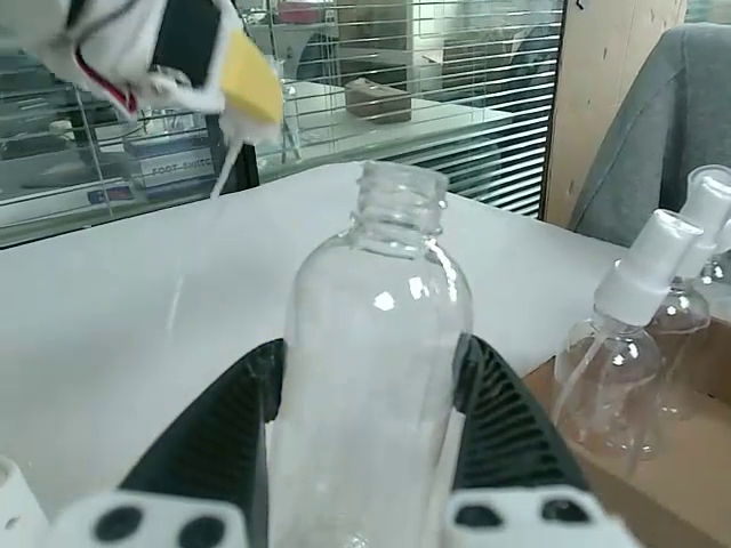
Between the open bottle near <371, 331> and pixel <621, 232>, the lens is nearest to the open bottle near <371, 331>.
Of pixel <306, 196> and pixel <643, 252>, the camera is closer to pixel <643, 252>.
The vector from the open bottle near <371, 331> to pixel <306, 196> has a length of 56 cm.
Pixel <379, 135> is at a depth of 98 cm.
